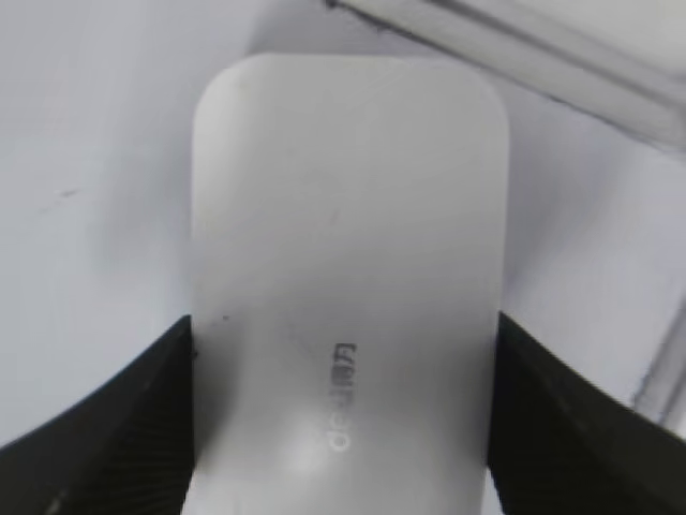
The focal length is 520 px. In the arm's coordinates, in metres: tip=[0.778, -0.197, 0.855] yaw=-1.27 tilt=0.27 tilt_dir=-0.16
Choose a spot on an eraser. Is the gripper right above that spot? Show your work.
Eraser: pixel (348, 269)
Where the gripper would land: (340, 348)
Gap right in the image: about 0.000 m
Gap up in the image: about 0.022 m
Image right, in the arm's axes = (cos(yaw), sin(yaw)) = (cos(-1.27), sin(-1.27)) = (0.296, -0.955)
Image up, in the arm's axes = (-sin(yaw), cos(yaw)) = (0.955, 0.296)
Move = gap right * image right + gap up * image up = 0.000 * (0.296, -0.955) + 0.022 * (0.955, 0.296) = (0.021, 0.007) m
New position = tip + move = (0.778, -0.197) + (0.021, 0.007) = (0.799, -0.190) m
Length of the move = sqrt(0.021^2 + 0.007^2) = 0.022 m
Lined up (within 0.02 m)? 0.022 >= 0.02, so no
